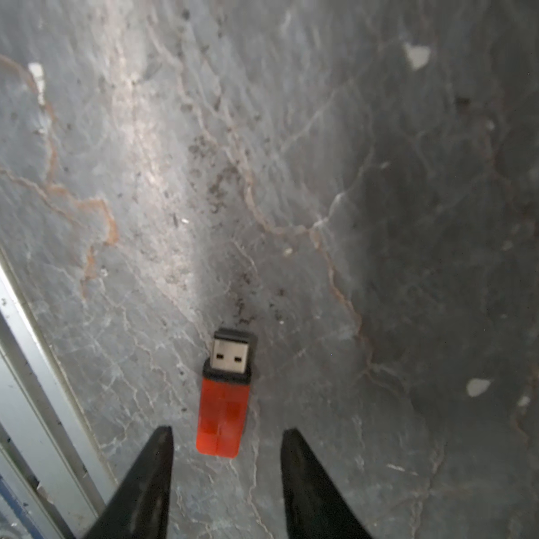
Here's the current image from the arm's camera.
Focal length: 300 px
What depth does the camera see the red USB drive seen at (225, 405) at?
I'd estimate 4.3in.

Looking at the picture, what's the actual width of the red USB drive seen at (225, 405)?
Maybe 0.7in.

